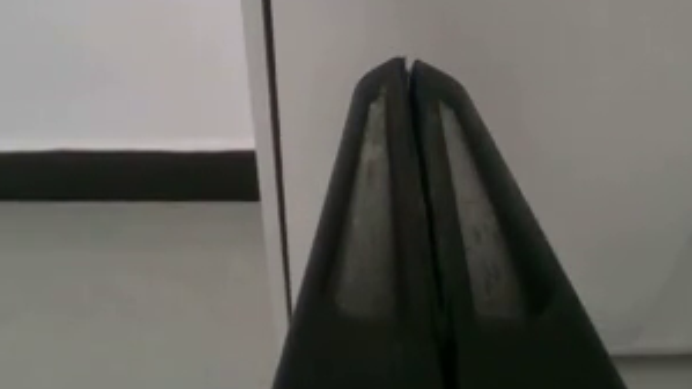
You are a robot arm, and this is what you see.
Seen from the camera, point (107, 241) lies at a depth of 0.759 m.
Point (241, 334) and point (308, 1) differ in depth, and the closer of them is point (308, 1).
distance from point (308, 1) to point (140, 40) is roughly 0.392 m
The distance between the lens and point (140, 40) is 0.655 m.
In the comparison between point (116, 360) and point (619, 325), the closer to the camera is point (619, 325).
